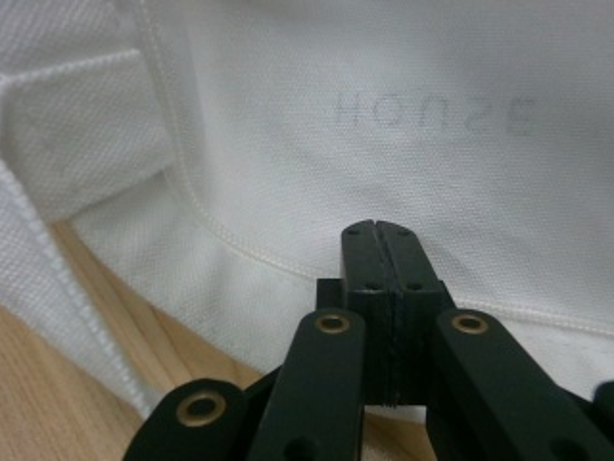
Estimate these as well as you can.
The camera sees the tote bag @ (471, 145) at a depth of 9.3 centimeters.
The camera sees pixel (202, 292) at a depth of 10.1 centimeters.
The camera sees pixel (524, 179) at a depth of 8.9 centimeters.
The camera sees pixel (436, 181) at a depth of 9.5 centimeters.
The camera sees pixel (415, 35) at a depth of 11.2 centimeters.
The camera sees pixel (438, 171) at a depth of 9.5 centimeters.
